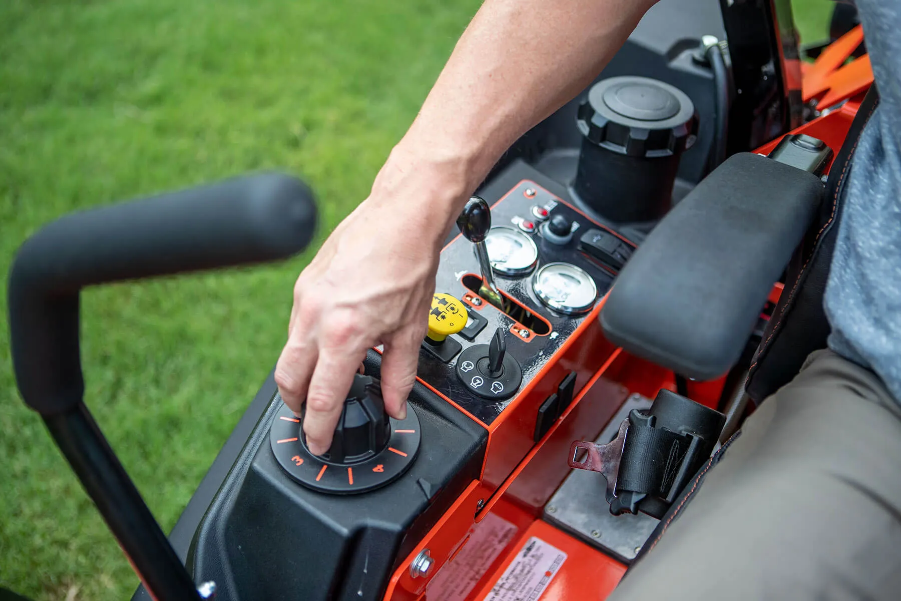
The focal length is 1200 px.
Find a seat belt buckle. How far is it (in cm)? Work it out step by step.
Pixel: (651, 454)
Opposite edges: (606, 483), (720, 412)
Size in the image = sqrt((720 - 606)**2 + (483 - 412)**2) = 134 px
Physical size ~ 10.6 cm
Distance = focal length * physical size / size in the image = 1200 * 10.6 / 134 = 94.9 cm
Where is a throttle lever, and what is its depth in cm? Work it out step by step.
Pixel: (477, 236)
Opposite edges: (470, 197), (501, 310)
Size in the image = sqrt((501 - 470)**2 + (310 - 197)**2) = 117 px
Physical size ~ 8.9 cm
Distance = focal length * physical size / size in the image = 1200 * 8.9 / 117 = 91.3 cm
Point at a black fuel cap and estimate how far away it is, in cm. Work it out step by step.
Pixel: (638, 117)
Opposite edges: (578, 109), (697, 124)
Size in the image = sqrt((697 - 578)**2 + (124 - 109)**2) = 120 px
Physical size ~ 10.5 cm
Distance = focal length * physical size / size in the image = 1200 * 10.5 / 120 = 105.0 cm
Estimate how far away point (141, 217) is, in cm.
60.5
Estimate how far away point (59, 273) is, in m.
0.639
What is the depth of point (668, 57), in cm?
119.2
